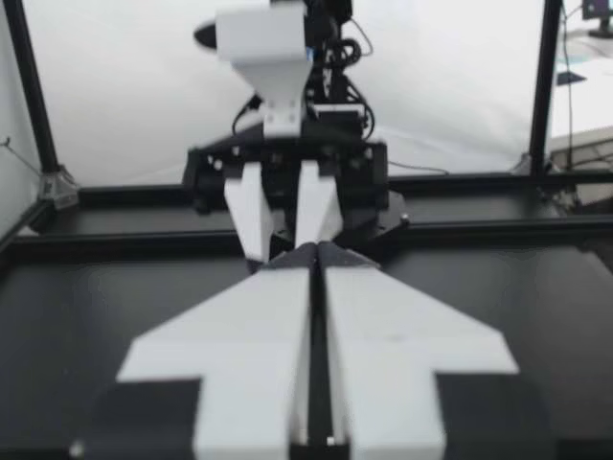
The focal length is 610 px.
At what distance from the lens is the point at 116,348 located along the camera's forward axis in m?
0.61

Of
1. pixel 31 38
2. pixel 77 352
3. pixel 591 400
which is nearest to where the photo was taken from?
pixel 591 400

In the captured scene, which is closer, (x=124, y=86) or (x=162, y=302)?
(x=162, y=302)

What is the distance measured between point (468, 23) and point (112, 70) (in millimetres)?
544

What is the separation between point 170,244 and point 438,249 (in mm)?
345

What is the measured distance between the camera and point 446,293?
2.185 feet

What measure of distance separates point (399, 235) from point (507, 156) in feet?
1.00

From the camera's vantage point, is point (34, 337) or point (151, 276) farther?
point (151, 276)

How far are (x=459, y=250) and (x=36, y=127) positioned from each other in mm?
641

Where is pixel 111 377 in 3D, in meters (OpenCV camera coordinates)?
(-0.199, 0.140, 0.568)

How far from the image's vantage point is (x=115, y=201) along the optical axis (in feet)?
3.11

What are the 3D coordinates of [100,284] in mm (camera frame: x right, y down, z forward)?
(-267, 68, 725)

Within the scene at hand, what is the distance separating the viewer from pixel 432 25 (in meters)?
0.93

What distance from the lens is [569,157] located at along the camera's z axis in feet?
3.54

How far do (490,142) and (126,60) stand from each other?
1.908ft

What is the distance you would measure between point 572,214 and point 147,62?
2.189 feet

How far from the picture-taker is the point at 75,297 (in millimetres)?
699

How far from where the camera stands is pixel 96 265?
0.77m

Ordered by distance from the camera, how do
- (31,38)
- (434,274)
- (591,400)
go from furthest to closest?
(31,38)
(434,274)
(591,400)

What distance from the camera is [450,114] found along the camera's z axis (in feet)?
3.21

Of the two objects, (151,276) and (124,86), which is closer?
(151,276)

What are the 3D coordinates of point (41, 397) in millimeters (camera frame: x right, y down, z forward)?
(-254, 153, 545)

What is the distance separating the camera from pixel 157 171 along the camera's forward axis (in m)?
1.01
